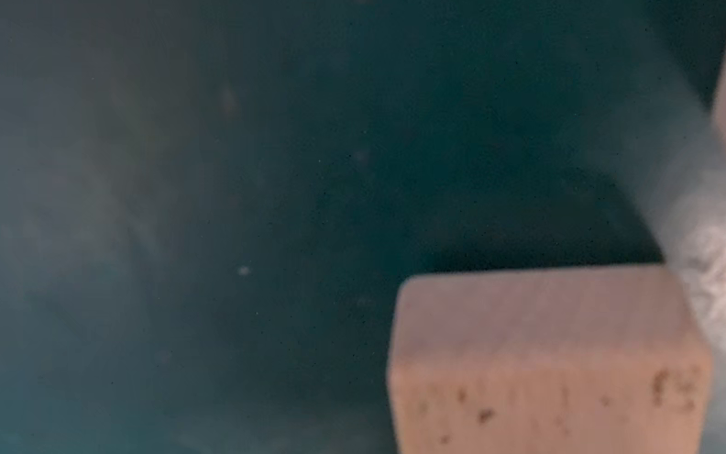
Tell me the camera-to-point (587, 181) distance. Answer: 5.6 centimeters
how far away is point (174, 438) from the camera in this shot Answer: 8.7 centimeters
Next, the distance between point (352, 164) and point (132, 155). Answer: 2.0 centimeters
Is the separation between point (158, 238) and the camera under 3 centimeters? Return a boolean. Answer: False
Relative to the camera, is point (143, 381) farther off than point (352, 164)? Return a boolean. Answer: True
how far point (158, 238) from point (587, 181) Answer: 4.4 centimeters
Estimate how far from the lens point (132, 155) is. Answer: 6.7 centimeters
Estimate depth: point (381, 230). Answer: 6.5 centimeters
